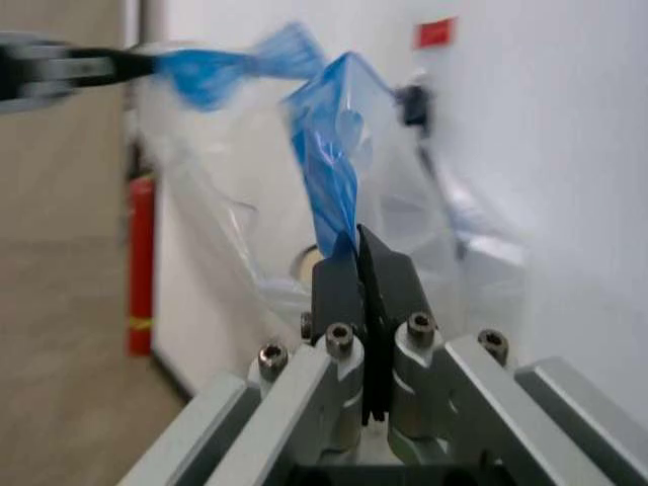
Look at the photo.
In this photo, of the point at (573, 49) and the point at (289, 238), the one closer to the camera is the point at (573, 49).
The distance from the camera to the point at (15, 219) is 170.0 centimetres.
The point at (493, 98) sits 38.5 centimetres from the camera.
